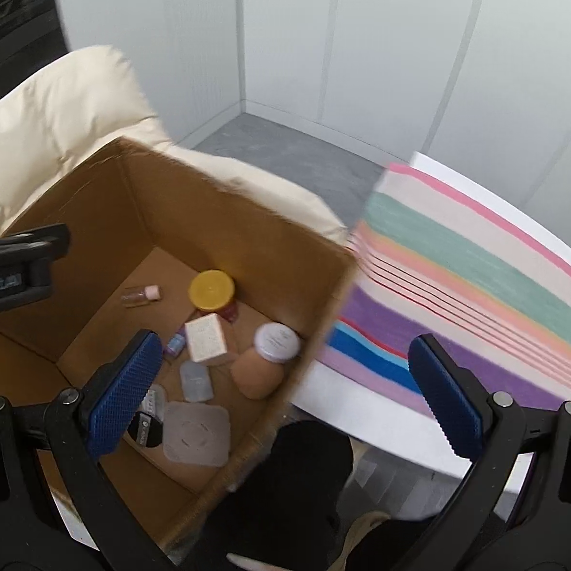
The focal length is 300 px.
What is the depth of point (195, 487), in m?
0.264
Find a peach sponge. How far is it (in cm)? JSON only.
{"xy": [257, 375], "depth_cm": 34.4}
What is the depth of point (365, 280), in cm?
39.2
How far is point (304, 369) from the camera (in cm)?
17.0
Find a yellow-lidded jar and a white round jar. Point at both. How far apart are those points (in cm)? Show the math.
Yellow-lidded jar: at (212, 288), depth ≈ 35.8 cm
White round jar: at (278, 341), depth ≈ 36.2 cm
Offset in the image plane ≈ 10.5 cm
Depth offset = 36.2 - 35.8 = 0.4 cm
Straight-line distance = sqrt(offset in the image plane^2 + depth offset^2) = sqrt(10.5^2 + 0.4^2) = 10.5 cm
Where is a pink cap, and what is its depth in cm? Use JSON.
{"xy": [153, 293], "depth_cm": 38.9}
